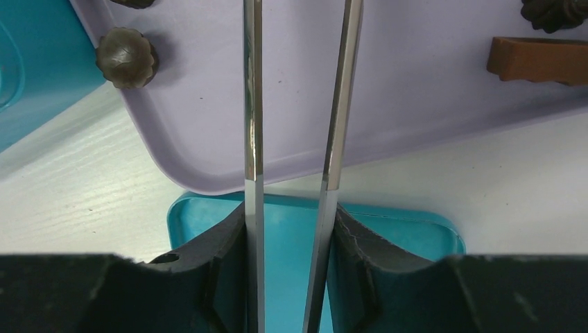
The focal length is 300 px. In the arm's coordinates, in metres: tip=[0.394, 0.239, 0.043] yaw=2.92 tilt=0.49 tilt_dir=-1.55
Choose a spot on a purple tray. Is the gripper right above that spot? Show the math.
Purple tray: pixel (429, 98)
Spot straight below the gripper: (295, 179)
Error right in the image: about 0.066 m
Error up in the image: about 0.048 m
Image right, in the arm's axes = (cos(yaw), sin(yaw)) = (cos(2.92), sin(2.92)) = (-0.976, 0.220)
Image up, in the arm's axes = (-sin(yaw), cos(yaw)) = (-0.220, -0.976)
Move = error right * image right + error up * image up = 0.066 * (-0.976, 0.220) + 0.048 * (-0.220, -0.976) = (-0.075, -0.032) m
Goal = tip + move = (0.394, 0.239) + (-0.075, -0.032) = (0.319, 0.207) m
Distance to move = sqrt((-0.075)^2 + (-0.032)^2) = 0.082 m
Lined up (within 0.02 m)? 0.082 >= 0.02, so no
